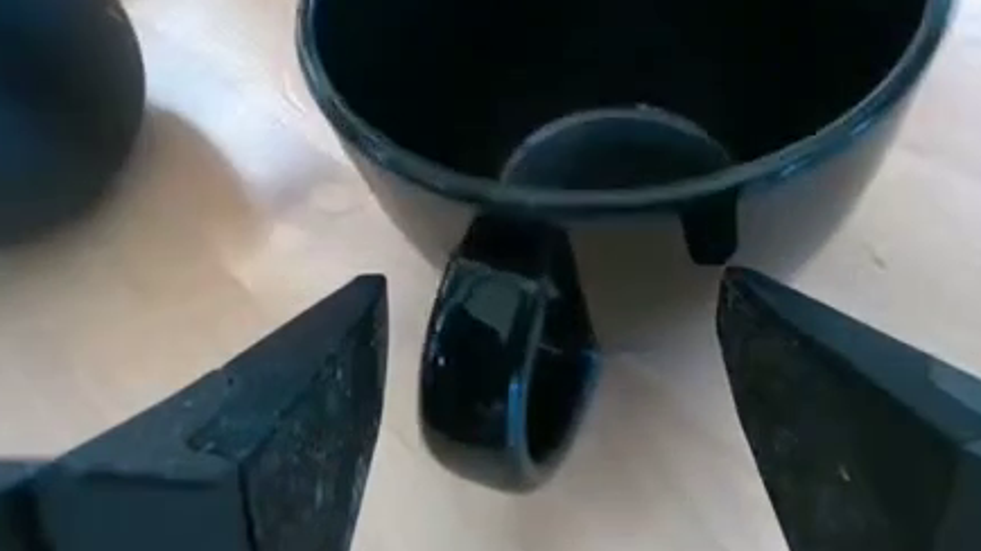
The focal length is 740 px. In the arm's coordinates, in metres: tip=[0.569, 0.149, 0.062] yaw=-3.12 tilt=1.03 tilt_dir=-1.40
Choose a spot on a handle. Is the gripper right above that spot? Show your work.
Handle: pixel (514, 360)
Going straight down, the gripper lands at: (564, 315)
Error right in the image ≈ -0.007 m
Error up in the image ≈ -0.007 m
Image right, in the arm's axes = (cos(yaw), sin(yaw)) = (cos(-3.12), sin(-3.12)) = (-1.000, -0.022)
Image up, in the arm's axes = (-sin(yaw), cos(yaw)) = (0.022, -1.000)
Move = error right × image right + error up × image up = -0.007 × (-1.000, -0.022) + (-0.007) × (0.022, -1.000) = (0.007, 0.007) m
Target = tip + move = (0.569, 0.149) + (0.007, 0.007) = (0.576, 0.156) m
Distance to move = √(0.007² + 0.007²) = 0.010 m
Lined up (within 0.02 m)? 0.010 < 0.02, so yes
